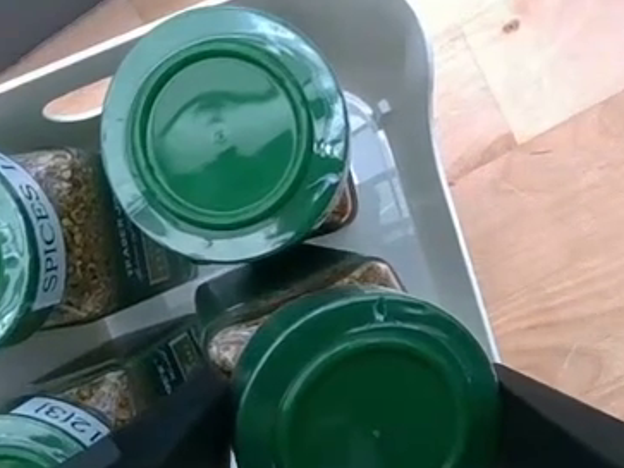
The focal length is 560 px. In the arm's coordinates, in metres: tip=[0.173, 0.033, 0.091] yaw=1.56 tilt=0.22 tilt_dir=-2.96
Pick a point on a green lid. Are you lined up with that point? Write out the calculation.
Green lid: at (258, 432)
Going straight down, the gripper lands at: (349, 395)
Offset right in the image ≈ -0.015 m
Offset up in the image ≈ 0.001 m
Image right, in the arm's axes = (cos(yaw), sin(yaw)) = (cos(1.56), sin(1.56)) = (0.011, 1.000)
Image up, in the arm's axes = (-sin(yaw), cos(yaw)) = (-1.000, 0.011)
Move = offset right * image right + offset up * image up = -0.015 * (0.011, 1.000) + 0.001 * (-1.000, 0.011) = (-0.001, -0.015) m
Goal = tip + move = (0.173, 0.033) + (-0.001, -0.015) = (0.172, 0.018) m
Length of the move = sqrt((-0.001)^2 + (-0.015)^2) = 0.015 m
Lined up (within 0.02 m)? 0.015 < 0.02, so yes
